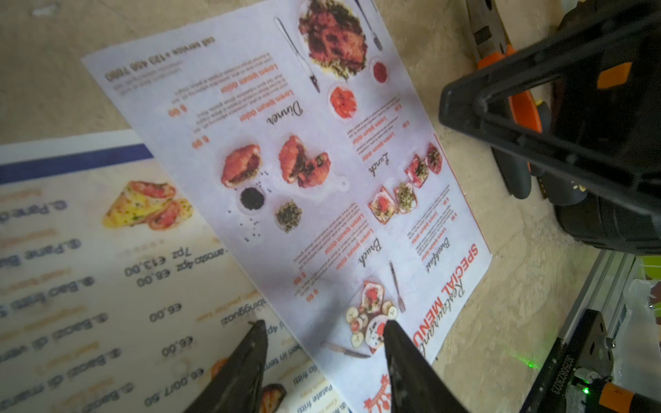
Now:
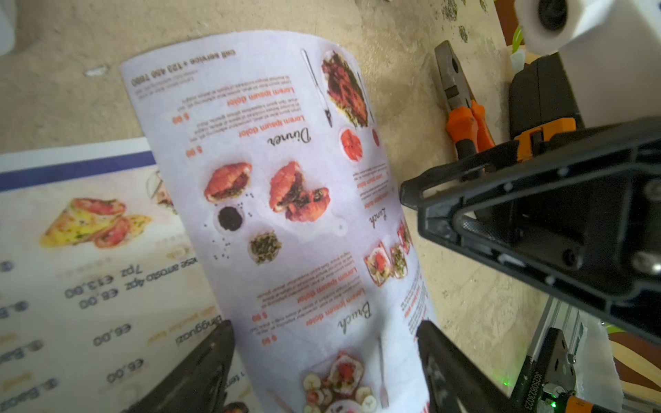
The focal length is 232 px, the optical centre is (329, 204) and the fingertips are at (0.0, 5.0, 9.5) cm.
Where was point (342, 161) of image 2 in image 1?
[334, 124]
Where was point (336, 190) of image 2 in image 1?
[334, 152]
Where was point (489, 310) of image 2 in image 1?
[516, 289]
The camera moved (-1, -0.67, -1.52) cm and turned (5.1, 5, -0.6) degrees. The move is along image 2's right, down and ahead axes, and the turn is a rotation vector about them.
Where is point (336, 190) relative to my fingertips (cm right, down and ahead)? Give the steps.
Match in image 1: (334, 152)
Lens distortion: small
Corrected for the turn = (334, 152) rotated by (-5.1, -5, 0.6) degrees = (314, 173)
Disparity in x = 314 - 336 = -22 px
Pixels from centre = 314 - 329 = -15 px
Depth = (focal length * move right - pixels from centre * move ahead) / disparity = (232 * (-1) - (-15) * (-1.52)) / (-22) = (-232 - 22.8) / (-22) = -254.8 / (-22) = 11.6 cm
Right of the camera = (x - centre x) * depth / focal length = (336 - 329) * 11.6 / 232 = 0.4 cm
Down from the camera = (y - centre y) * depth / focal length = (190 - 204) * 11.6 / 232 = -0.7 cm
Offset = (right, down, depth) - fingertips = (0.4, -0.7, 11.6) - (0.0, 5.0, 9.5) = (0.4, -5.7, 2.1) cm
Between the fingers? no
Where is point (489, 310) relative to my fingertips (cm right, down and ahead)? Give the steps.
Match in image 1: (516, 289)
Lens distortion: small
Corrected for the turn = (516, 289) rotated by (-5.1, -5, 0.6) degrees = (490, 309)
Disparity in x = 490 - 489 = 1 px, too small to triangulate
Depth ≈ 21.8 cm
Right of the camera ≈ 15.1 cm
Down from the camera ≈ 9.4 cm
Offset = (right, down, depth) - fingertips = (15.1, 9.4, 21.8) - (0.0, 5.0, 9.5) = (15.1, 4.4, 12.3) cm
Between the fingers? no
